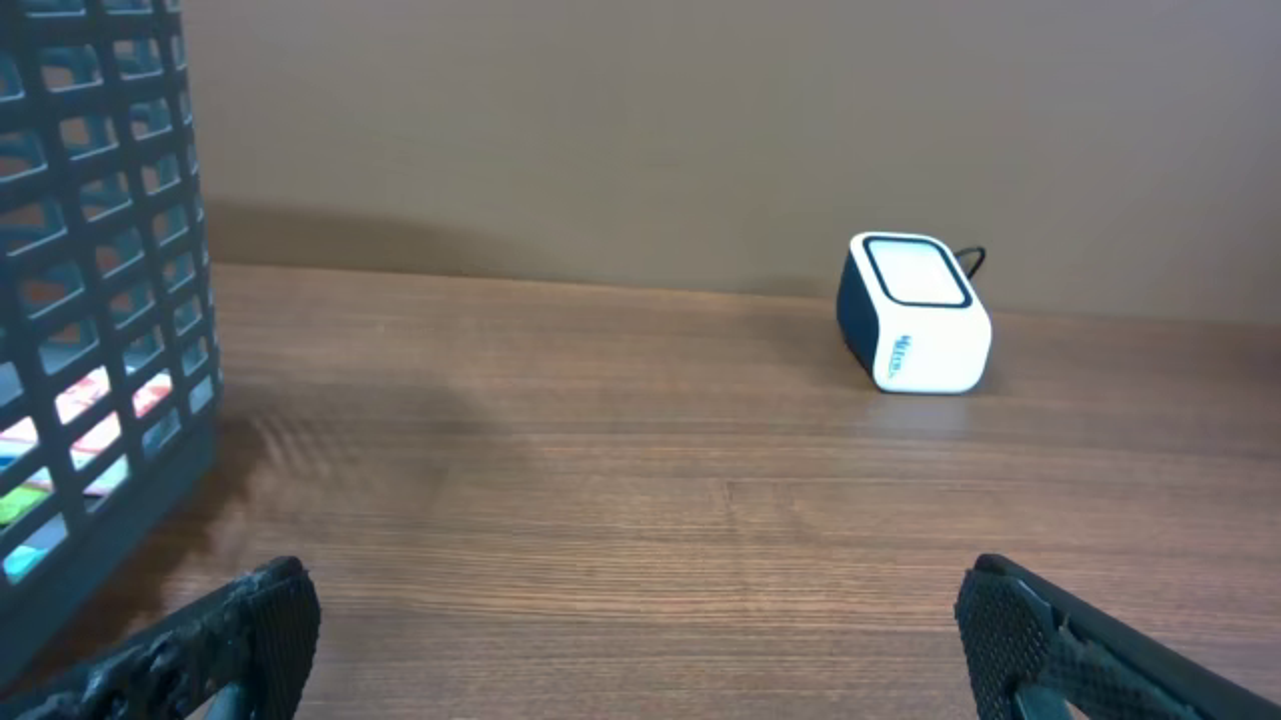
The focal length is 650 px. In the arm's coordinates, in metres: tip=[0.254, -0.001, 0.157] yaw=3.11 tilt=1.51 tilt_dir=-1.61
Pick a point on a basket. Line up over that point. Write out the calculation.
Basket: at (109, 343)
Spot straight below the gripper: below the image
Error right in the image ≈ -0.212 m
Error up in the image ≈ 0.166 m
Image right, in the arm's axes = (cos(yaw), sin(yaw)) = (cos(3.11), sin(3.11)) = (-1.000, 0.032)
Image up, in the arm's axes = (-sin(yaw), cos(yaw)) = (-0.032, -1.000)
Move = error right × image right + error up × image up = -0.212 × (-1.000, 0.032) + 0.166 × (-0.032, -1.000) = (0.207, -0.173) m
New position = tip + move = (0.254, -0.001) + (0.207, -0.173) = (0.461, -0.174) m
Length of the move = √(0.207² + (-0.173)²) = 0.270 m
Already lined up (within 0.02 m)? 0.270 ≥ 0.02, so no
